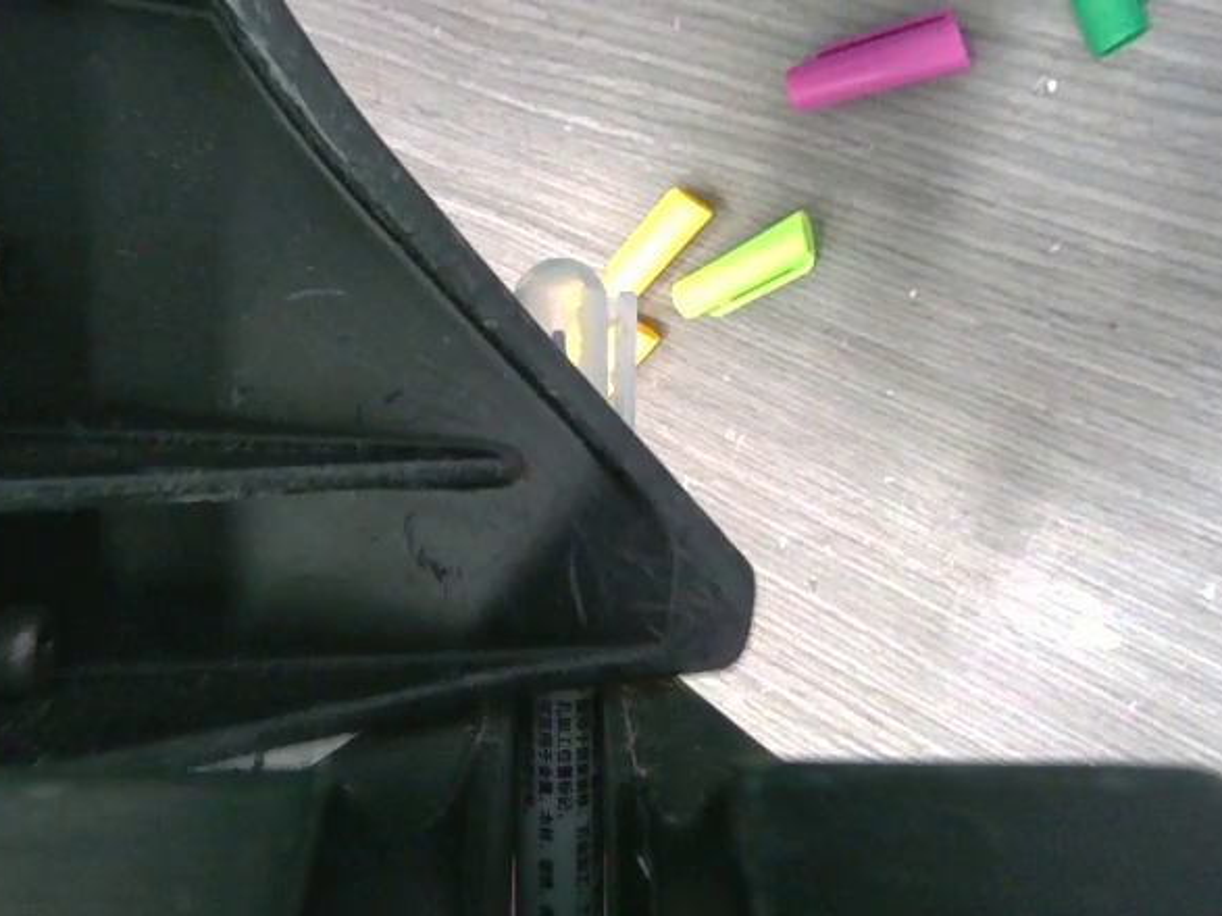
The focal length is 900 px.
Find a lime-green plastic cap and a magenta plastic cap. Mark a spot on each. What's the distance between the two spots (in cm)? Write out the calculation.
Lime-green plastic cap: pixel (767, 261), depth ~ 23.5 cm
Magenta plastic cap: pixel (908, 53), depth ~ 20.4 cm
Gap across the image ~ 4.7 cm
Depth gap = 23.5 - 20.4 = 3.1 cm
Distance = sqrt(gap across the image**2 + depth gap**2) = sqrt(4.7**2 + 3.1**2) = 5.6 cm
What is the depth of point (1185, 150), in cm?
18.9
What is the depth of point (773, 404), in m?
0.26
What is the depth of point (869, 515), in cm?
24.9
